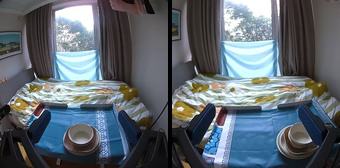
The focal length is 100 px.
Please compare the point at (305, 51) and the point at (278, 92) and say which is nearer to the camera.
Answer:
the point at (278, 92)
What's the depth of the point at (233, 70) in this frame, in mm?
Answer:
roughly 1683mm
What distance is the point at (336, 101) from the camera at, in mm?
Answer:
roughly 829mm
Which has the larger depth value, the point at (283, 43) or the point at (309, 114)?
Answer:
the point at (283, 43)
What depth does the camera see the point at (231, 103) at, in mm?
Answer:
roughly 1049mm
